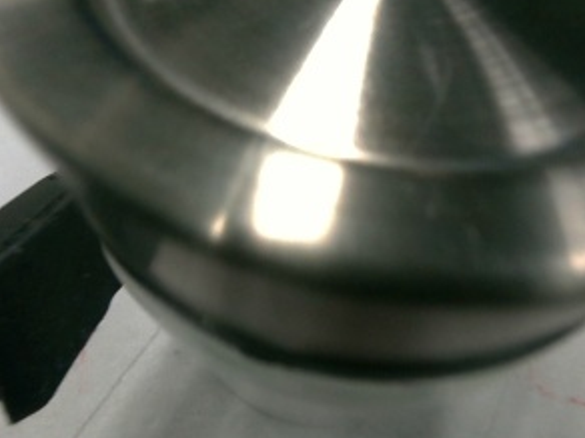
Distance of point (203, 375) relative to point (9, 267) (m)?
Best guess: 0.061 metres.
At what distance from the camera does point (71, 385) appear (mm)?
Roughly 119 millimetres.
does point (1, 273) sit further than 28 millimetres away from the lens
yes
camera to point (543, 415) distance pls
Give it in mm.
Looks like 114 millimetres.
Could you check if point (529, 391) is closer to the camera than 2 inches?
no
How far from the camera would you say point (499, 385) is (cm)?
About 11.8 centimetres from the camera.
